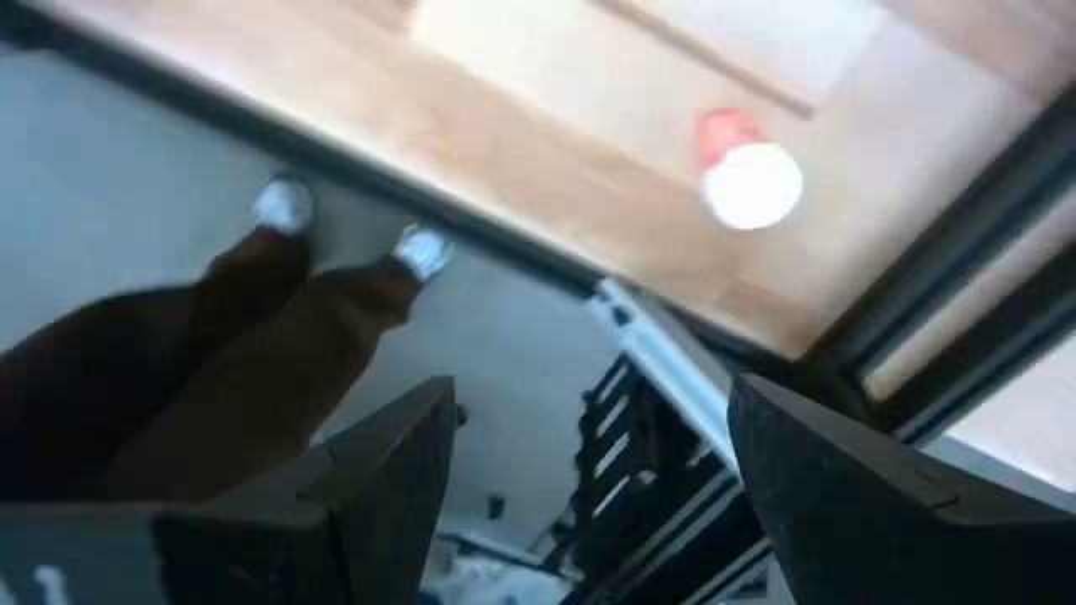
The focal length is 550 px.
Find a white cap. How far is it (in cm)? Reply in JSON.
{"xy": [752, 184], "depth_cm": 17.1}
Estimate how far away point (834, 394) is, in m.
0.27
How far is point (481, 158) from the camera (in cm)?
23.8
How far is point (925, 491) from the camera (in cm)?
6.1
